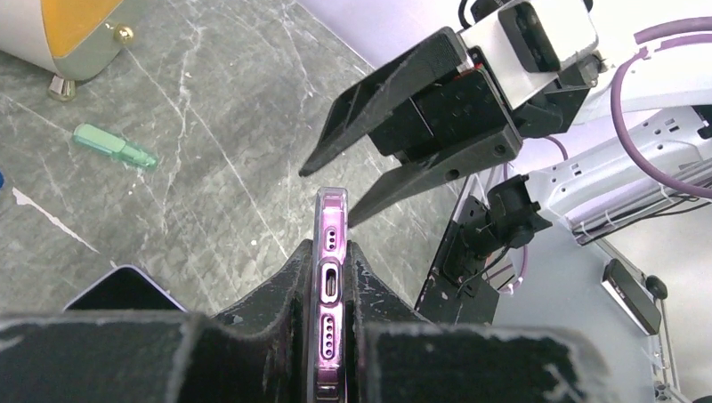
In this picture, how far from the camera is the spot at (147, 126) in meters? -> 0.46 metres
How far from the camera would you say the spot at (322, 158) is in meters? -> 0.24 metres
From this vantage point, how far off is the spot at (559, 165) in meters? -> 0.53 metres
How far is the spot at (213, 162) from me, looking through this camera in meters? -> 0.49 metres
